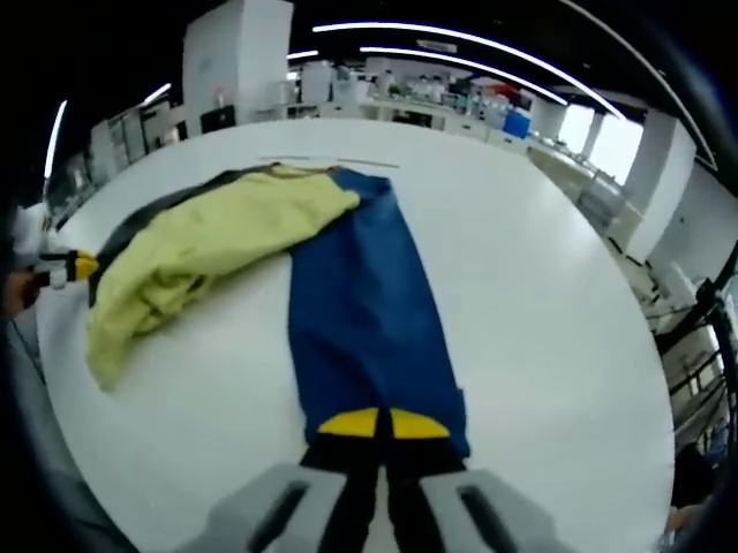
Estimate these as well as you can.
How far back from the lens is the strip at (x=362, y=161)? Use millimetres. 389 mm
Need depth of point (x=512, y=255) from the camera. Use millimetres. 235 mm
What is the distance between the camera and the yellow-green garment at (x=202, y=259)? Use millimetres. 146 mm
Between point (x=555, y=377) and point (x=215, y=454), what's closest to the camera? Point (x=215, y=454)
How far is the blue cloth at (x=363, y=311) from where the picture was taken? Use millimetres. 151 mm
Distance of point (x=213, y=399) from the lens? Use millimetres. 111 mm
